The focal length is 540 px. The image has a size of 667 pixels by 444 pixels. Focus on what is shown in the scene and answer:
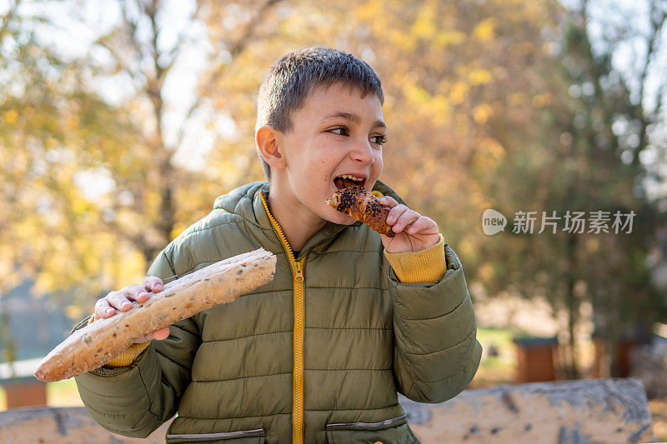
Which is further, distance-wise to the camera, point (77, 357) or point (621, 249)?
point (621, 249)

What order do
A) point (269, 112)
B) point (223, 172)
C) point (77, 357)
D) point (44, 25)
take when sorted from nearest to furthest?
point (77, 357) < point (269, 112) < point (44, 25) < point (223, 172)

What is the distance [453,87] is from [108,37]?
17.8 feet

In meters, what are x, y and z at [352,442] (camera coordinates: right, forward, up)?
(0.07, 1.86, -0.77)

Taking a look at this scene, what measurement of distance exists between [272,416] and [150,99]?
5.28 m

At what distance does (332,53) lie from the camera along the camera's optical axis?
6.54 feet

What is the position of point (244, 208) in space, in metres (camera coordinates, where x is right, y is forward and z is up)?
(-0.35, 2.14, 0.05)

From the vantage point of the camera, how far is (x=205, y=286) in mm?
1651

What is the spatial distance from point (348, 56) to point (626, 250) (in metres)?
6.64

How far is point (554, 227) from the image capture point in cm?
750

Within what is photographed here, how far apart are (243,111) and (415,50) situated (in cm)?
355

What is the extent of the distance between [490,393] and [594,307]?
5.11 meters

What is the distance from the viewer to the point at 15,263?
7023 mm

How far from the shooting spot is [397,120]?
7359 millimetres

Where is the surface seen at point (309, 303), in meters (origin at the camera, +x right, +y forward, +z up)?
(-0.09, 1.99, -0.30)

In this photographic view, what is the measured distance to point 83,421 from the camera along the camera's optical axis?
2.87m

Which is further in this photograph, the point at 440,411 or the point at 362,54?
the point at 362,54

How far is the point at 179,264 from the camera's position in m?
2.04

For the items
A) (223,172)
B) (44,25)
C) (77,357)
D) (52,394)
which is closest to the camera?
(77,357)

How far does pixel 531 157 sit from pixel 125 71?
17.9 feet

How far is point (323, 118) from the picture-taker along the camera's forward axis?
1858 mm

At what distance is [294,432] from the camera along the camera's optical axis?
189 centimetres
